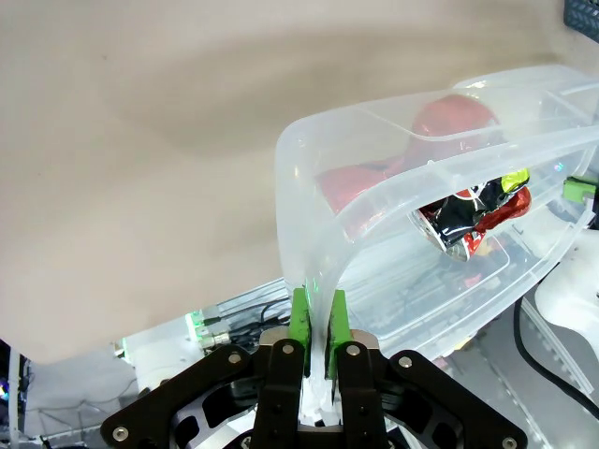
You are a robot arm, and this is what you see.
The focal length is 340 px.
> How far back is the point at 9,252 relative to the point at 21,147, as seen by the camera? Measure in centimetres. Roughly is fine. Number only.
5
> How far back is the point at 220,214 relative to the point at 391,38, as seen by the camera? Measure in centimetres. Roughly is fine. Number only.
7
> How far back is the point at 347,87 relative to the point at 172,74, as seen by the camera? Measure in centimetres. Roughly is fine. Number only.
7
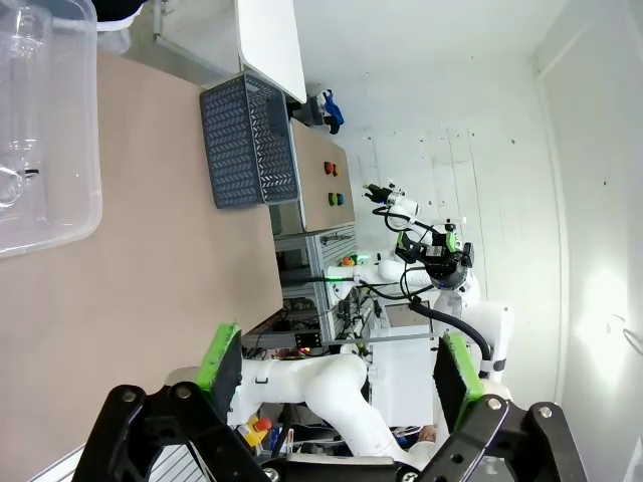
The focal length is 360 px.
> How far back is the point at 495,198 relative to the point at 354,292, as seen by the camera? Measure in centimetres. Roughly is fine. Number only.
72
> How far back is the point at 606,193 relative to the point at 302,373, as seen by the camera? Measure in centimetres. Roughly is fine. Number only.
112
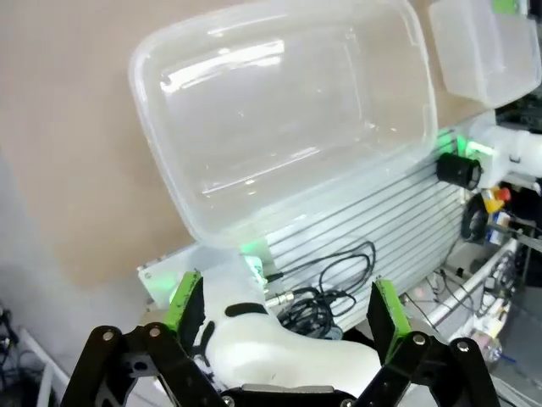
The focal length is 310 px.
> How far back is the point at 74,336 relative to the point at 271,138, as seen by the camera? Measure in centimetres. Roughly is fine. Number only.
83
> How far back is the point at 346,303 relative to the point at 355,110, as seen by the camera? Measure in centimetres. Roughly is fine. Number only.
29
